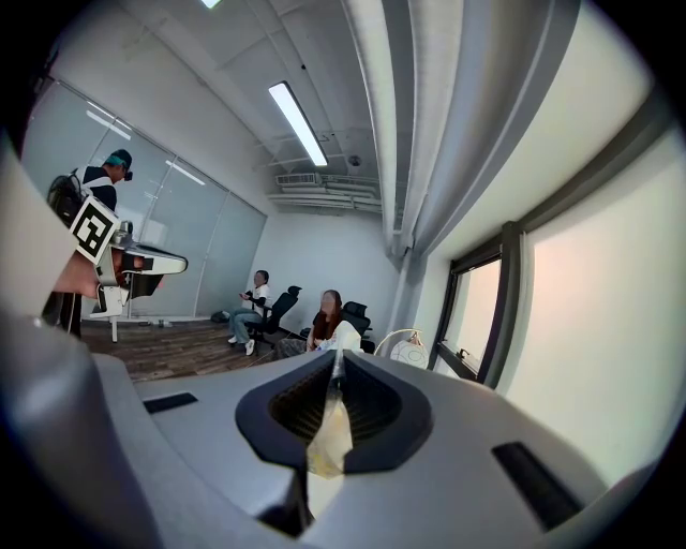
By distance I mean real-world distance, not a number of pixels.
### Length of the straight line joining the spot at pixel <276, 272> and the spot at pixel <355, 256>?
166 cm

### Length of the straight line joining the spot at pixel <417, 171> and the spot at pixel <259, 180>?
328 cm

### Length of the straight line joining the spot at pixel <280, 313> and the spot at pixel <267, 186>?
271 cm

### Need depth of the spot at pixel <276, 272> from the camera.
320 cm

